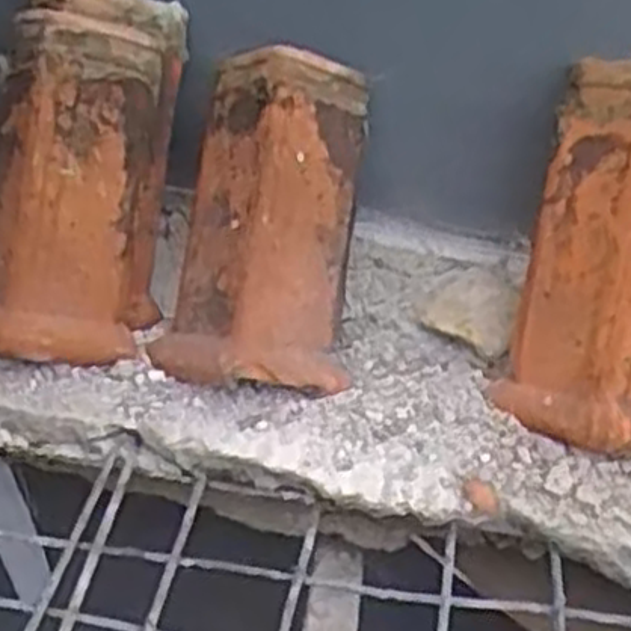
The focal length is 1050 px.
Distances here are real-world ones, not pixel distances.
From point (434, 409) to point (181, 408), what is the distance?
232mm

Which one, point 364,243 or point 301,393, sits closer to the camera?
point 301,393

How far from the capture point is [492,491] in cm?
90.4

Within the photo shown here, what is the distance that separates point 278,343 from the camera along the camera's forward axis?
940 mm

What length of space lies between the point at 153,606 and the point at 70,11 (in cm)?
51.9

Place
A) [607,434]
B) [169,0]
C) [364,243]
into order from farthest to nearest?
[364,243], [169,0], [607,434]

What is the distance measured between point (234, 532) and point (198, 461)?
117 mm

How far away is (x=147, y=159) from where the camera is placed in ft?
3.281

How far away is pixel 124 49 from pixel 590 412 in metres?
0.523

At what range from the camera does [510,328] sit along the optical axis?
1.002 meters

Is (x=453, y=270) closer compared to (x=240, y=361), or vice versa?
(x=240, y=361)

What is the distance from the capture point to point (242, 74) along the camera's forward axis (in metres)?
0.982

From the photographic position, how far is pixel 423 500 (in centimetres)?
90.1

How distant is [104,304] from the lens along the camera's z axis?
99.8cm

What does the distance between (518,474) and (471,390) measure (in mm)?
106

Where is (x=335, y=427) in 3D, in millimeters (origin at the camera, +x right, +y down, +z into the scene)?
(18, 101, 947)

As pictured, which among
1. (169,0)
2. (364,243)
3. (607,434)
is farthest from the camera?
(364,243)

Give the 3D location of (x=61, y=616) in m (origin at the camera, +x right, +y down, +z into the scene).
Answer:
(-0.202, 0.239, 0.821)

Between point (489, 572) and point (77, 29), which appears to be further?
point (489, 572)

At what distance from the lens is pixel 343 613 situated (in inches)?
40.89

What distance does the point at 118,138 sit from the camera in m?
0.979

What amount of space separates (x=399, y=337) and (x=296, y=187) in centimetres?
18.8

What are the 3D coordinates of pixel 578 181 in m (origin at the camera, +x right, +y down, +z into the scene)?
(0.228, -0.115, 0.931)
